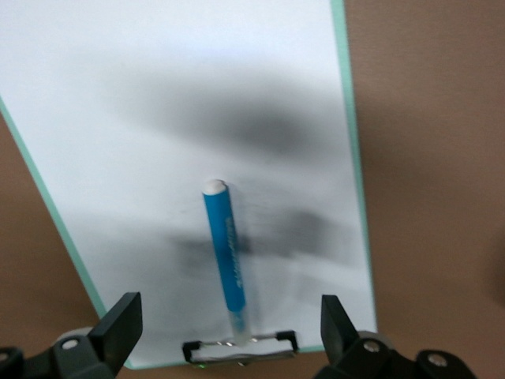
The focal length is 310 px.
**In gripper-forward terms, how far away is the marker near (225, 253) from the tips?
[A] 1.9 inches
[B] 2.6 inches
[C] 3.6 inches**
A

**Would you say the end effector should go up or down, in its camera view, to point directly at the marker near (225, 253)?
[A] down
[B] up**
B

